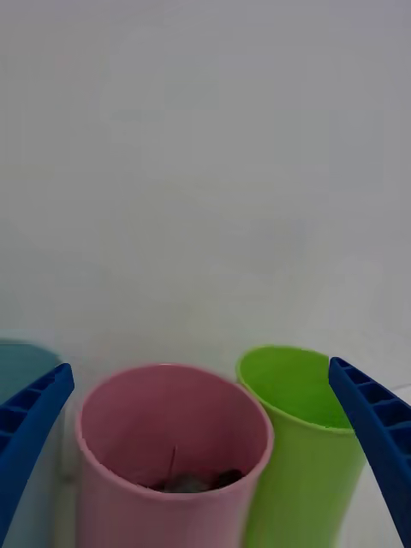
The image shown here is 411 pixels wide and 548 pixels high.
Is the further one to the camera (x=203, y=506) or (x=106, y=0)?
(x=106, y=0)

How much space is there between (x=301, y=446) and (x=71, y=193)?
13.81 inches

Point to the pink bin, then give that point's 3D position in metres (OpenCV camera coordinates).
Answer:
(170, 428), at (-0.037, 0.171, 0.375)

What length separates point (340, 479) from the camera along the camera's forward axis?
326 millimetres

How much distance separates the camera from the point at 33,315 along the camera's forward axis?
39.3cm

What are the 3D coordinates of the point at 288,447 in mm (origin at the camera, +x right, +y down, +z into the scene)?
(79, 162, 316)

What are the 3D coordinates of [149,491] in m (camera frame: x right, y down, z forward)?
(-0.035, 0.138, 0.214)

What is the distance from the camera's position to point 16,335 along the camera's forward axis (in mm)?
390

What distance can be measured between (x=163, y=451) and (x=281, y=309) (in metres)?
0.287

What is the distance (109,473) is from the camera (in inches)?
8.74

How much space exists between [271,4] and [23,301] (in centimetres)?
45.7

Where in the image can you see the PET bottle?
[198, 481]

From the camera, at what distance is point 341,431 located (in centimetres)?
30.4

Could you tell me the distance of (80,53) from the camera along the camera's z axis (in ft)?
1.117

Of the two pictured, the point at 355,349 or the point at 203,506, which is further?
the point at 355,349

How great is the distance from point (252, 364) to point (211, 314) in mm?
103

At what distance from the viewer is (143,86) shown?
1.226ft

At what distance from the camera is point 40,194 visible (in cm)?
36.1
